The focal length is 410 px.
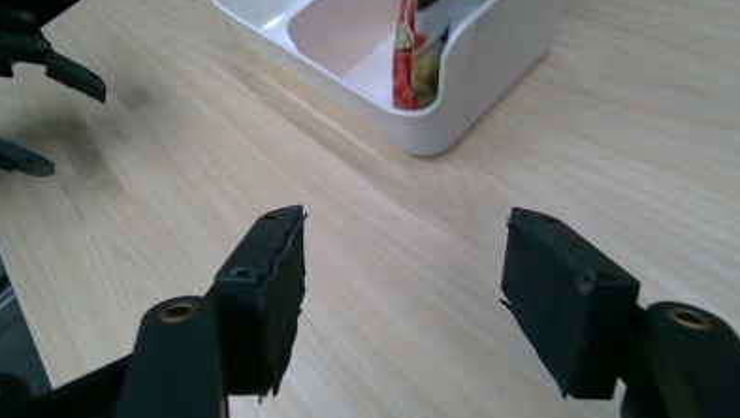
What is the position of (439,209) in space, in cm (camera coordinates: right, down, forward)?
(4.0, 0.0, 23.4)

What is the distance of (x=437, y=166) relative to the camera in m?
0.248

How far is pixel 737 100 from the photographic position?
22.4 centimetres

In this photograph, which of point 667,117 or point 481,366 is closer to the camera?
point 481,366

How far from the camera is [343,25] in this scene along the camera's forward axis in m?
0.276

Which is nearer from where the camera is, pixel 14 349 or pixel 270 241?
pixel 270 241

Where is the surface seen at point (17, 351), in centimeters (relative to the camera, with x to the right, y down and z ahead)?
(-32.1, 13.0, 36.8)

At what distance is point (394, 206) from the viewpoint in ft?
0.795

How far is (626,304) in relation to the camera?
6.8cm

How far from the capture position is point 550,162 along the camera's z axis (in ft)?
0.761

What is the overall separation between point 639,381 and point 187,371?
68mm

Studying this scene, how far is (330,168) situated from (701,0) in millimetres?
260

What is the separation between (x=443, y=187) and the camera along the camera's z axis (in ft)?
0.789

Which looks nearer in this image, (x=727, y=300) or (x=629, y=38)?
(x=727, y=300)

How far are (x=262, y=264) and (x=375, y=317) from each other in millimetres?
150

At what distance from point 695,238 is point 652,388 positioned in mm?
176

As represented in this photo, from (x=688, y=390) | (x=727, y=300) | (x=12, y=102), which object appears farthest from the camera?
(x=12, y=102)

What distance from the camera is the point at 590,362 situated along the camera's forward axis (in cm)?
7.2

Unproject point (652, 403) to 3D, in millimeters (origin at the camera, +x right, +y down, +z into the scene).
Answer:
(42, 29, 61)

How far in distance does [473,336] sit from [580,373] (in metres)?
0.130

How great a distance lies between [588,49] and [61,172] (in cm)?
40.9

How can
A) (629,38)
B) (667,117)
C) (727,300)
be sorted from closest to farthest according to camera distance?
1. (727,300)
2. (667,117)
3. (629,38)

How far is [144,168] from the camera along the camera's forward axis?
1.016 ft
